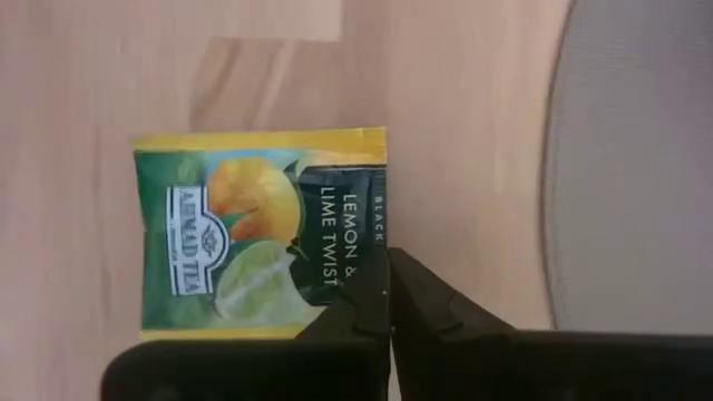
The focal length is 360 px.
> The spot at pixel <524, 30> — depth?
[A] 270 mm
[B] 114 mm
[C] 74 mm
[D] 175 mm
B
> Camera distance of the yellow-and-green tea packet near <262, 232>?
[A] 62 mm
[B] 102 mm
B
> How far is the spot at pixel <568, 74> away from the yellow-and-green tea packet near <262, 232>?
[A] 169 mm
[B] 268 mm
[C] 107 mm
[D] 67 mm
C
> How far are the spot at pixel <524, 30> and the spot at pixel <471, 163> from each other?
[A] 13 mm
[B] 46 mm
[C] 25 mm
B
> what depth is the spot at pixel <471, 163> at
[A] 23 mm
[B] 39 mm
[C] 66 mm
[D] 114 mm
D
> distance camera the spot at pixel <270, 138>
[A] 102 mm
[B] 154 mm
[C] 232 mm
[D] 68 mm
A
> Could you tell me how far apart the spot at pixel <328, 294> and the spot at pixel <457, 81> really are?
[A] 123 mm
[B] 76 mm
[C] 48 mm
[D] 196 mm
B
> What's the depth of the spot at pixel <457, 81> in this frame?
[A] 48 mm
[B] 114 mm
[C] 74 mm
B
